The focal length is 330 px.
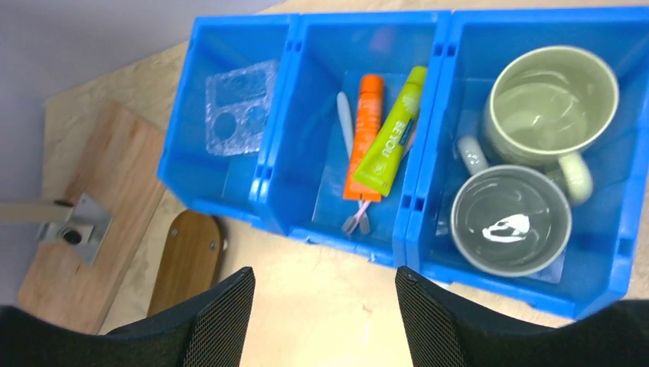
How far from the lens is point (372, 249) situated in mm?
346

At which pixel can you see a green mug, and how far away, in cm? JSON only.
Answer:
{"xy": [551, 103], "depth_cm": 33.7}

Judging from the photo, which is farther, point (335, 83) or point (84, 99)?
point (84, 99)

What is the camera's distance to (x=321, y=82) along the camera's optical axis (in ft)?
1.278

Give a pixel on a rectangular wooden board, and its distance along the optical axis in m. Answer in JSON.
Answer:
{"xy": [92, 191], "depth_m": 0.596}

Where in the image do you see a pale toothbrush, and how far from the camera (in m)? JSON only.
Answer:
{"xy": [346, 122], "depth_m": 0.419}

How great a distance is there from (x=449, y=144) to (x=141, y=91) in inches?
21.55

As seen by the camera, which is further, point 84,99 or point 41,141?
point 41,141

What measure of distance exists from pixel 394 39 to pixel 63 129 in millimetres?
705

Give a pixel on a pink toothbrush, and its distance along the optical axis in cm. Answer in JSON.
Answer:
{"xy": [354, 221], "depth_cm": 39.5}

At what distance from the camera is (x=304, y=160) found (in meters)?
0.388

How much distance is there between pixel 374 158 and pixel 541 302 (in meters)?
0.208

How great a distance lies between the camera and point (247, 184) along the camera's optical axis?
479 millimetres

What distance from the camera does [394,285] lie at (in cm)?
38.7

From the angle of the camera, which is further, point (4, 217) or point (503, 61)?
point (4, 217)

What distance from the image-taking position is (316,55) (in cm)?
36.8

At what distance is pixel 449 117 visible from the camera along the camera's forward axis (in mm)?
311

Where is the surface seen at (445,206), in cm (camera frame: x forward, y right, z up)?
(36.9, 12.8, -2.0)

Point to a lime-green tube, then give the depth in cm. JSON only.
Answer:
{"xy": [391, 138], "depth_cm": 37.0}

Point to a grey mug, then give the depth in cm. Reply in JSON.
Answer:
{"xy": [510, 219], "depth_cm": 33.7}

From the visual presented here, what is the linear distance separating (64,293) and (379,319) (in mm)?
575

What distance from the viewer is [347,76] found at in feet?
1.424

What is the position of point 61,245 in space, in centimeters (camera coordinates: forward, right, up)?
(61.3, -50.2, -10.7)
